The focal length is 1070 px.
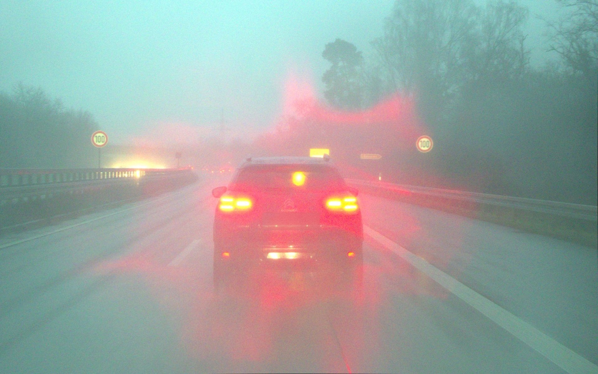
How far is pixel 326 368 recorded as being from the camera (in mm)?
11388

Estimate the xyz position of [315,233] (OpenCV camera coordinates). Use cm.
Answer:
(20, 54, 1150)

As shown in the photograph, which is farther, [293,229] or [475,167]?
[475,167]

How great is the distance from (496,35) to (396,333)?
3735 cm

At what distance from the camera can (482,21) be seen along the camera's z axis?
47.2 m

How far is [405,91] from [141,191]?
1267cm

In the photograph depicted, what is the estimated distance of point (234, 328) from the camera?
11.4 metres

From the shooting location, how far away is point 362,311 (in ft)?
37.6

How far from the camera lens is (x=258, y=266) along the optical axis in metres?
11.5

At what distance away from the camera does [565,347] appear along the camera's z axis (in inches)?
357

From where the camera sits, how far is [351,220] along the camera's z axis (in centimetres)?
1149

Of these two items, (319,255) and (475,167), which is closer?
(319,255)

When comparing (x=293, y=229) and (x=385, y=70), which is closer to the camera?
(x=293, y=229)

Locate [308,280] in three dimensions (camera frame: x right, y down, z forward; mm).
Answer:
(123, 1033, 11431)

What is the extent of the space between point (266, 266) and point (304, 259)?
419 millimetres

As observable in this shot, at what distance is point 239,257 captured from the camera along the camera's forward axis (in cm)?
1156

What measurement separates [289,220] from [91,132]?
37080mm

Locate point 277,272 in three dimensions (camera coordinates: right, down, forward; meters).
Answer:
(-0.20, 0.95, 11.39)

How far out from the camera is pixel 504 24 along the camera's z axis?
47.1m

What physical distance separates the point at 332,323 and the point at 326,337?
0.61ft

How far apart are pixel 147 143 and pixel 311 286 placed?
122 feet
